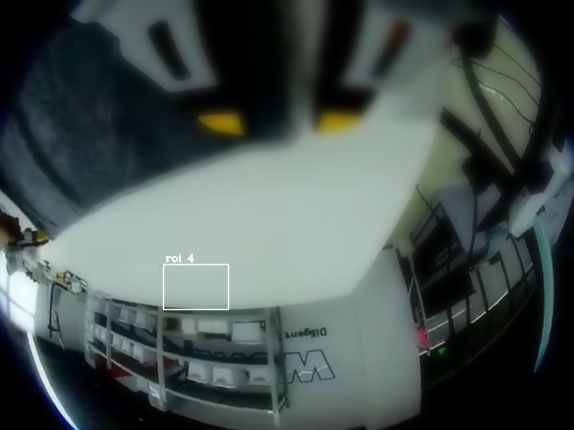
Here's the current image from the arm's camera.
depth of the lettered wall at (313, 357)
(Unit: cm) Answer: Approx. 183.1 centimetres.
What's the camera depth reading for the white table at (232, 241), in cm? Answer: Approx. 28.2 centimetres.
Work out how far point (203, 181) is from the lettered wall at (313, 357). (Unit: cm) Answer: Approx. 246.4 centimetres.
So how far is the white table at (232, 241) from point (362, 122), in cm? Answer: Approx. 23.6 centimetres.
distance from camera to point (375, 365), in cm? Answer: Approx. 146.7 centimetres.
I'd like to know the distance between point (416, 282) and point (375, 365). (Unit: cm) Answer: Approx. 106.6 centimetres.
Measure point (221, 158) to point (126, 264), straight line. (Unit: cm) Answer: Approx. 43.8 centimetres.
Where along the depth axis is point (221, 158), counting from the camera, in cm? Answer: Approx. 14.4 centimetres.
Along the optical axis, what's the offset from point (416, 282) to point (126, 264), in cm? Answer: Approx. -134.2 centimetres.
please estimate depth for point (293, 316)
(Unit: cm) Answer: Approx. 218.2 centimetres.
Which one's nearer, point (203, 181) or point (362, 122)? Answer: Point (362, 122).
